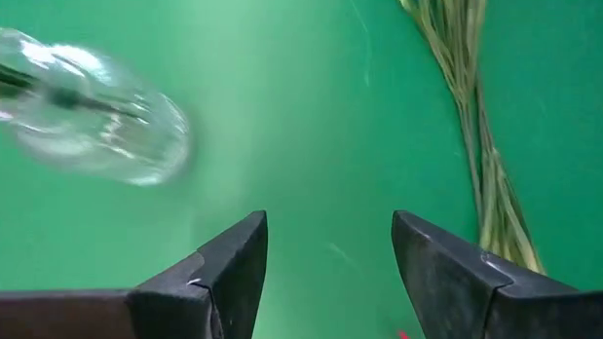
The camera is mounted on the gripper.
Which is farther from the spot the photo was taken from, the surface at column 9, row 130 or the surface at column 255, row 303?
the surface at column 9, row 130

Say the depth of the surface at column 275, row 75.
24.3 cm

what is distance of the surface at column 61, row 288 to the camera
21.2 cm

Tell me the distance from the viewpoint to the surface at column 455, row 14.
24.8 cm

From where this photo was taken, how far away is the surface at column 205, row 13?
24.1 cm

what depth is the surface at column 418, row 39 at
26.0 cm

